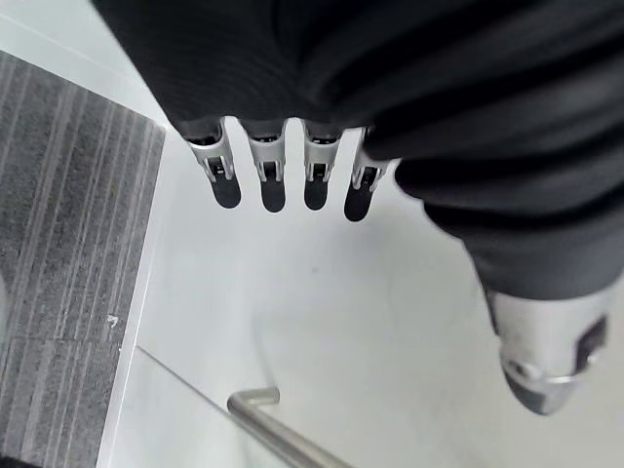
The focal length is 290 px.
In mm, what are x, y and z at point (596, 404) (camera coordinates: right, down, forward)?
(72, 43, 75)

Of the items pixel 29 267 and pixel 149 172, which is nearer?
pixel 29 267

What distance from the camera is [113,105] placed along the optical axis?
535 millimetres

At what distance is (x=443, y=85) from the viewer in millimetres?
47

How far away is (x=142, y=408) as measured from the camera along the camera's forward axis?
39.3 centimetres

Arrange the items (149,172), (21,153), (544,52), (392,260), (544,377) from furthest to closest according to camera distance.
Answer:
(149,172)
(21,153)
(392,260)
(544,377)
(544,52)

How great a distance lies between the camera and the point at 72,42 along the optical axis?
0.428 metres

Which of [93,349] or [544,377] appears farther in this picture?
[93,349]

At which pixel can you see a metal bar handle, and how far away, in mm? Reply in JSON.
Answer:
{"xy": [274, 429], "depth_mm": 154}

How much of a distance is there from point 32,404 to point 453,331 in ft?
2.098

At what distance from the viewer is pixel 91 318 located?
506 millimetres

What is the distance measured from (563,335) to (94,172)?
2.136 feet

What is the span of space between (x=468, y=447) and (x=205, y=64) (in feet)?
0.430

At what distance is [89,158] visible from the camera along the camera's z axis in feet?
1.676

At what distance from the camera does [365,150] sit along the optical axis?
0.069m

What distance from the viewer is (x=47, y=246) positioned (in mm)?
474

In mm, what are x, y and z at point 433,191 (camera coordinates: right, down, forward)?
(23, -10, 60)

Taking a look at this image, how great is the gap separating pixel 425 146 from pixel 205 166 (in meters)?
0.102
